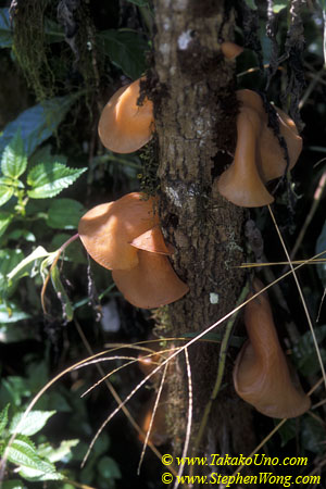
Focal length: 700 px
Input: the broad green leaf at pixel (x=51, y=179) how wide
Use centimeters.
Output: It's about 3.0 centimetres across.
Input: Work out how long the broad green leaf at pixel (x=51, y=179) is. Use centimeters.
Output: It comes to about 5.7 centimetres.
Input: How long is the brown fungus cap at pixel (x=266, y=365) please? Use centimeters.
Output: Maybe 11.3 centimetres.
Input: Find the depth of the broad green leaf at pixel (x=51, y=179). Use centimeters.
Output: The depth is 63.4 centimetres.
